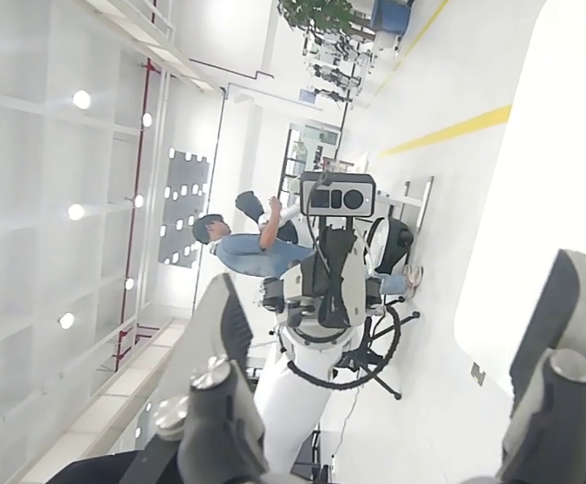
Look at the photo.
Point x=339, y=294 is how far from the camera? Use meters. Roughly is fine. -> about 0.3 m
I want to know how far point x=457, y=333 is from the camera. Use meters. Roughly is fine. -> about 0.6 m
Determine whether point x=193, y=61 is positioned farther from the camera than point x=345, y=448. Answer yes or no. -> yes
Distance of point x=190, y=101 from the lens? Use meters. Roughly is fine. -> about 7.7 m
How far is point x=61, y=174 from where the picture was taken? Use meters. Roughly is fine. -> about 5.7 m
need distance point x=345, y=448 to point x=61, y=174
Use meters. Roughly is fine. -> about 5.1 m
